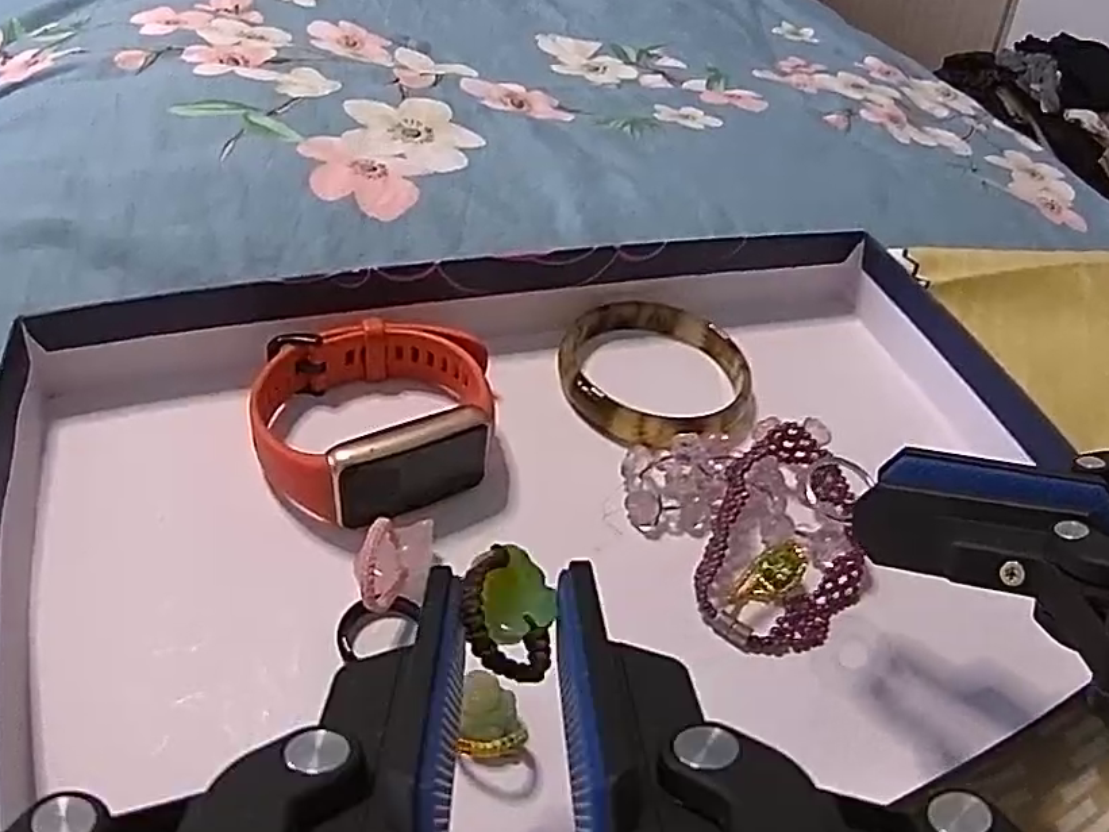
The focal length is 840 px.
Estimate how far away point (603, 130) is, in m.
0.600
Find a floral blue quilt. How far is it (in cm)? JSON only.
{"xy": [342, 35], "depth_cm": 69.4}
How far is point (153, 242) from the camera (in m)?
0.404
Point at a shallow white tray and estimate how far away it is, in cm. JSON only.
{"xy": [169, 608], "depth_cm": 18.5}
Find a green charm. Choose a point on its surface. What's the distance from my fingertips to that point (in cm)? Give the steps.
Where the fingertips would meet: pixel (503, 595), depth ≈ 13.1 cm
Green charm: pixel (513, 596), depth ≈ 12.7 cm
Ahead = object depth − fingertip depth = 12.7 − 13.1 = -0.4 cm
Right of the fingertips ≈ 0.2 cm
Down from the fingertips ≈ -0.1 cm
Total distance = √(ahead² + right² + down²) = √((-0.4)² + 0.2² + (-0.1)²) = 0.5 cm
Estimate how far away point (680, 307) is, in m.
0.286
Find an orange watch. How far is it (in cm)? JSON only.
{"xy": [401, 468], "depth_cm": 20.1}
